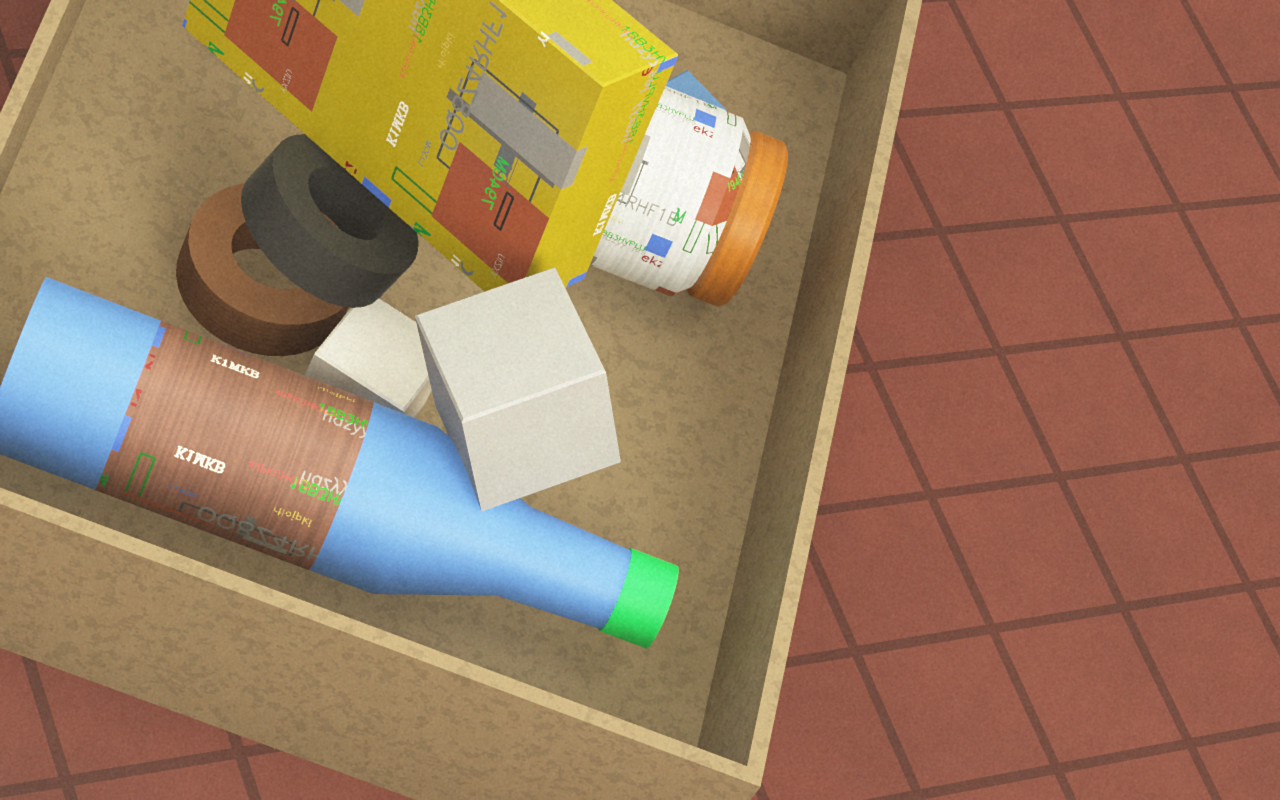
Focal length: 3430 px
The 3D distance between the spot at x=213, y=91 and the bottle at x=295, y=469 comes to 21.1cm.
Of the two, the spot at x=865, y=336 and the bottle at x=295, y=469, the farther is the spot at x=865, y=336.
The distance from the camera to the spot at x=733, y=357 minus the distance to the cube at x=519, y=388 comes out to 17.9cm.
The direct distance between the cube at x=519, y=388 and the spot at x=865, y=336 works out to 24.7cm.
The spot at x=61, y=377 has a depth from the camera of 110.0cm.
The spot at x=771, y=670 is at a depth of 110.7cm.
